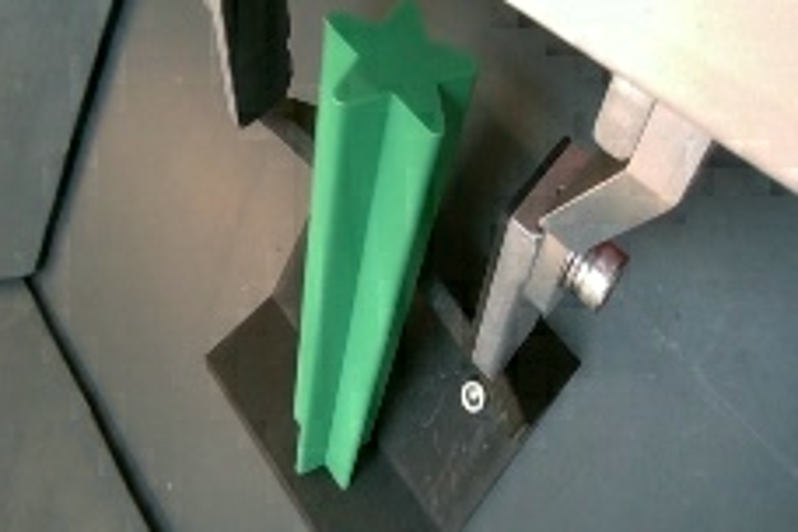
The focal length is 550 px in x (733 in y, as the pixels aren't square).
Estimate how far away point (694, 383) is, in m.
0.182
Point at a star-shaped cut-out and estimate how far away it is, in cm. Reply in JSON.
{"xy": [393, 57], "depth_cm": 11.8}
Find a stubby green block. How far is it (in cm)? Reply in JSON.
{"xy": [393, 99], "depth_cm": 11.3}
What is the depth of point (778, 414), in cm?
17.0
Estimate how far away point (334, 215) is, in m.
0.133
